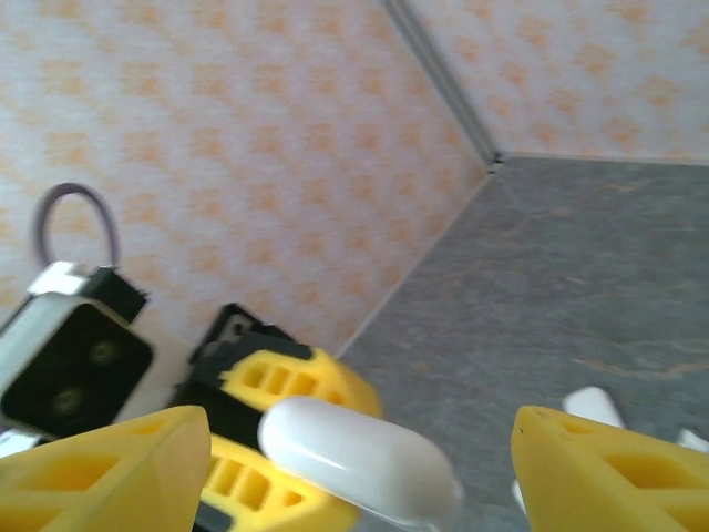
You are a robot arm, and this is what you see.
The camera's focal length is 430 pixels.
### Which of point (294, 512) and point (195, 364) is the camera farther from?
Point (195, 364)

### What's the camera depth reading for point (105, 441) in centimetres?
7.3 cm

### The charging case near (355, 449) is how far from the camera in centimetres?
11.6 cm

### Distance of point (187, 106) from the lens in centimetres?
65.4 cm

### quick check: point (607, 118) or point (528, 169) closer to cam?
Point (607, 118)

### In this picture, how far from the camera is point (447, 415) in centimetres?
56.6 cm

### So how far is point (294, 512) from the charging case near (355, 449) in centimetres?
3.1 cm

